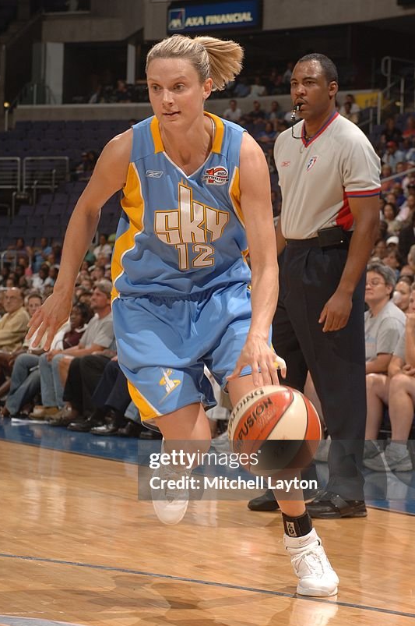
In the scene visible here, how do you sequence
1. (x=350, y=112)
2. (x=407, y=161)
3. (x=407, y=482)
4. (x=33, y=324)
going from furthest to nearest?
1. (x=350, y=112)
2. (x=407, y=161)
3. (x=407, y=482)
4. (x=33, y=324)

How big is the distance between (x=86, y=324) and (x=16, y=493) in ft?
15.1

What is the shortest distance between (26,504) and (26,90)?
22721 millimetres

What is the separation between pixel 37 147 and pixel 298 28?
6635 millimetres

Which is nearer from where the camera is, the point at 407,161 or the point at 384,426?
the point at 384,426

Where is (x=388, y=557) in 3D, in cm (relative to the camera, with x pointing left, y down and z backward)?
(-69, 93, -383)

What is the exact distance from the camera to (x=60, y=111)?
25.5 metres

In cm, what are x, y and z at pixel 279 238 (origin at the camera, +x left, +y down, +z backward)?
(-36, -36, -498)

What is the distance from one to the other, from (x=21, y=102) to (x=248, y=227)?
2405 cm

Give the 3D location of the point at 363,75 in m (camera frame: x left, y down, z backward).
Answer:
(-3.79, -5.77, -24.71)

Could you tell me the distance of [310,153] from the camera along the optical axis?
15.7ft

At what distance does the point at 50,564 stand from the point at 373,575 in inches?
44.9

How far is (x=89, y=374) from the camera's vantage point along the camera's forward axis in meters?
8.84

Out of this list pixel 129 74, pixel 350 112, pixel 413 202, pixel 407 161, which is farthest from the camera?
pixel 129 74

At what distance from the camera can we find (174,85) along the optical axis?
3147 mm

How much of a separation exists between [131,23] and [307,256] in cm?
2318

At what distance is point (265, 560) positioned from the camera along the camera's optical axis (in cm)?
372

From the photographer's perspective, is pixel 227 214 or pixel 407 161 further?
pixel 407 161

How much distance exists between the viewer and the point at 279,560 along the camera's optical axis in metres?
3.72

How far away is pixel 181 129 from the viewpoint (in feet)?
10.5

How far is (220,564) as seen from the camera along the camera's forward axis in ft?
11.9

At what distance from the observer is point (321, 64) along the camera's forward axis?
469cm

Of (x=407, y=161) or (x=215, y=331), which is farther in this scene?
(x=407, y=161)
